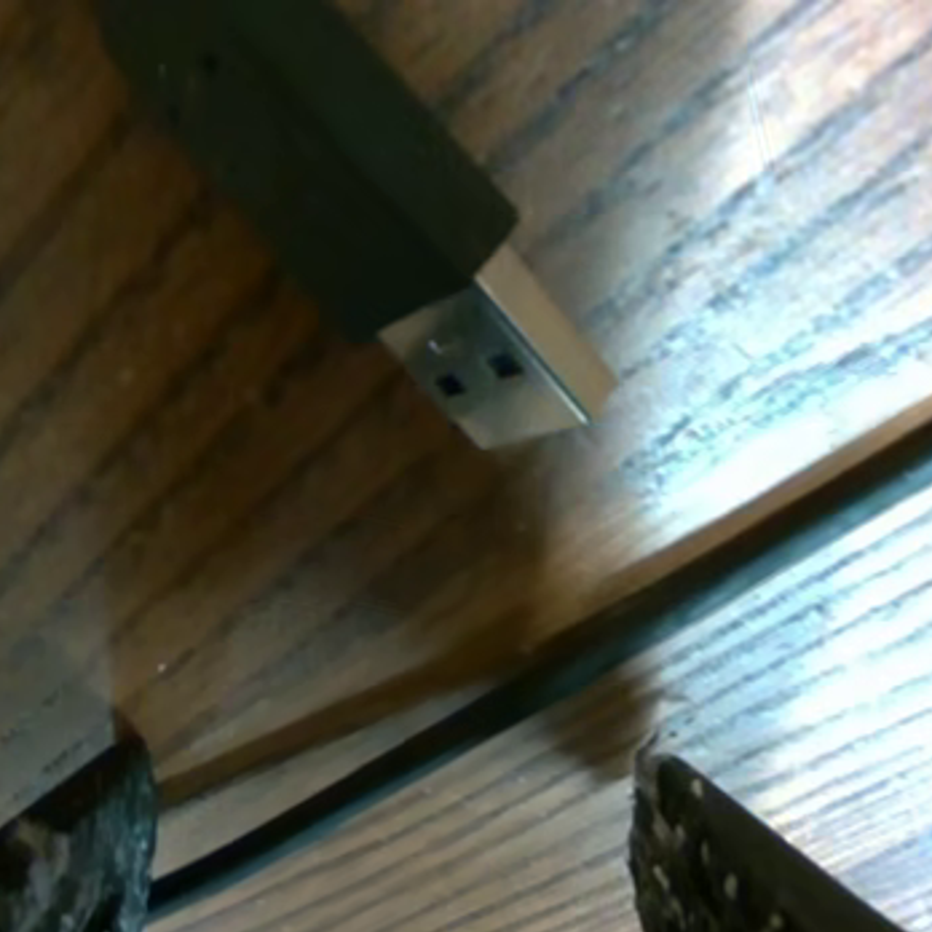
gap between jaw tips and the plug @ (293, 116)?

70 mm

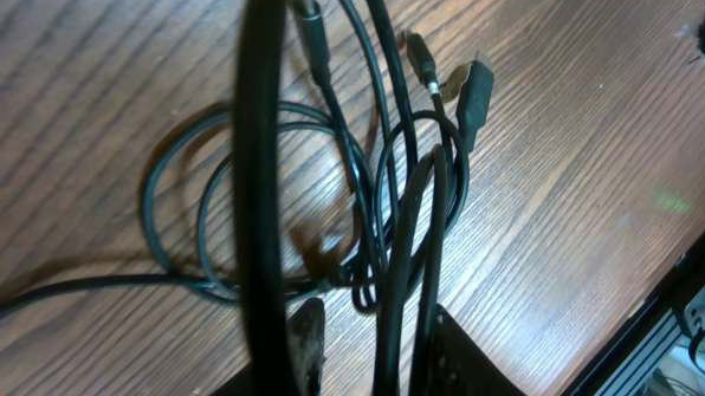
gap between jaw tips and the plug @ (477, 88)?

125 mm

